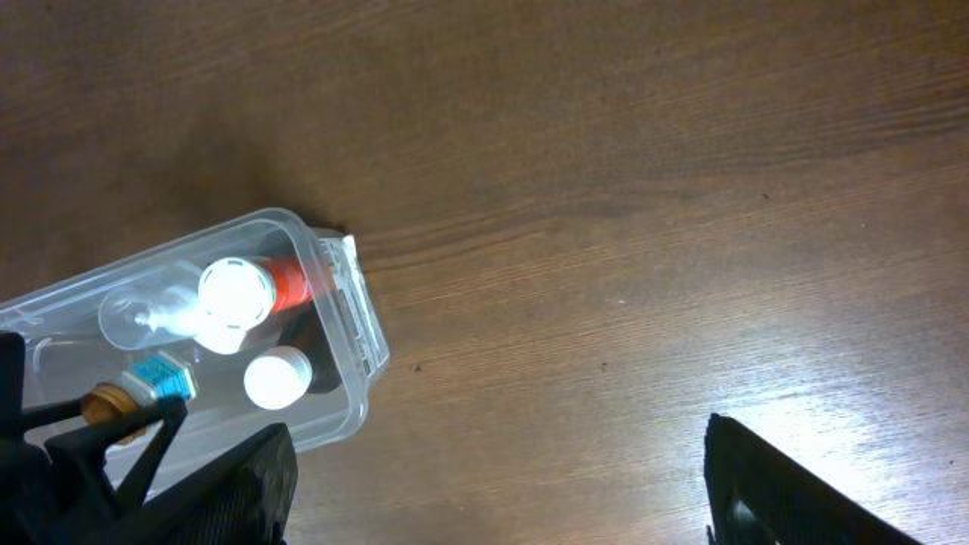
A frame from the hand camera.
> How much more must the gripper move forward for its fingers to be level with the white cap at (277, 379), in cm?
13.5 cm
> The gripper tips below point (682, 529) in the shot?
no
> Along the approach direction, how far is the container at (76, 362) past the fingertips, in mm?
252 mm
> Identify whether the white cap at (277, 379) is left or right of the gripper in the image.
left
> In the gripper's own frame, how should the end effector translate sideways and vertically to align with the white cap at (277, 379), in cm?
left by 10.5 cm; down by 8.5 cm
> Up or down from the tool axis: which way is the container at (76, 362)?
down
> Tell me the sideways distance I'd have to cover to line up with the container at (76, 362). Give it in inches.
left by 12.9 in
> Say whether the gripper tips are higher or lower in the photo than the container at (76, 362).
lower
